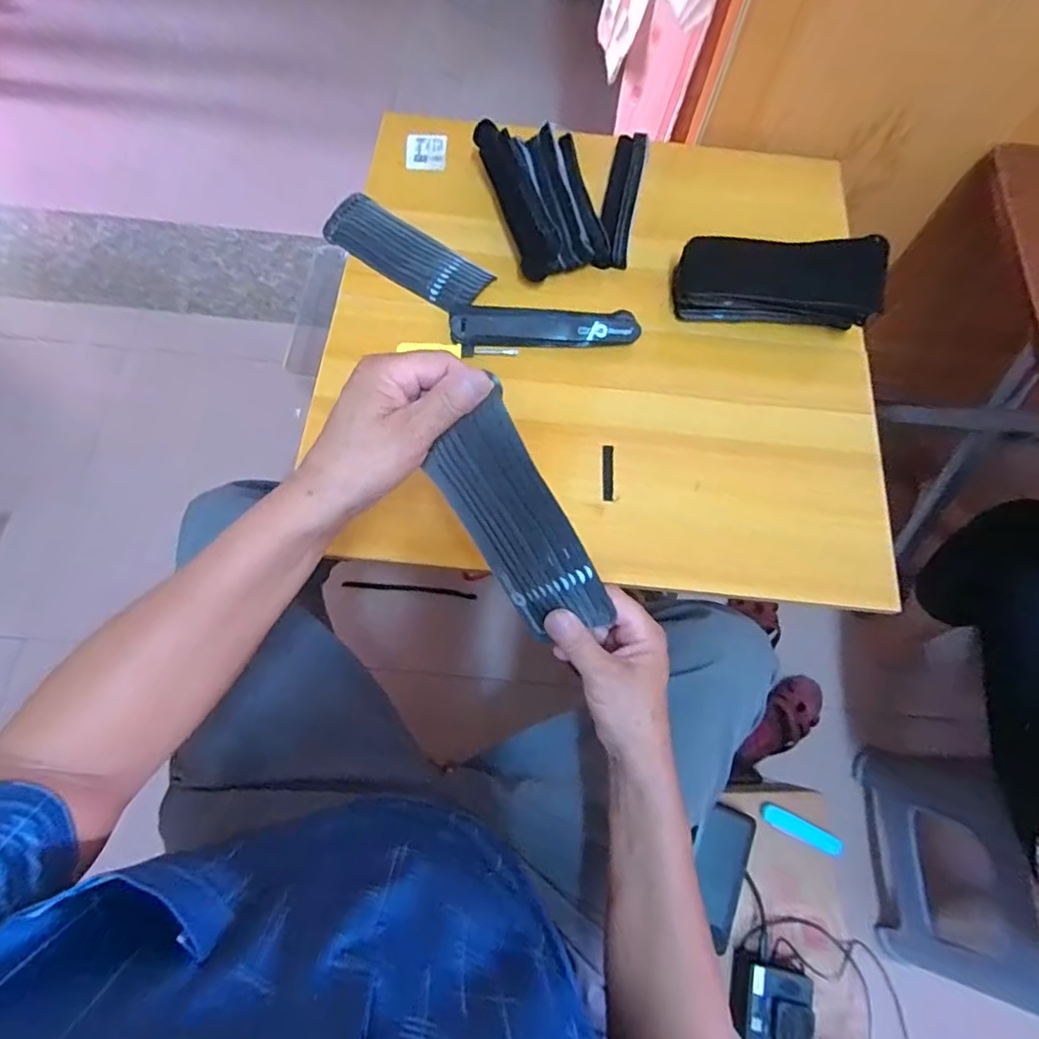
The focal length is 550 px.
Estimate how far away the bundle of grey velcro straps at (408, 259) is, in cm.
62.1
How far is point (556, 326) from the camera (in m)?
0.589
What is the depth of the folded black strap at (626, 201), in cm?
65.7
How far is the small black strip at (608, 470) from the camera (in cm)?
55.9
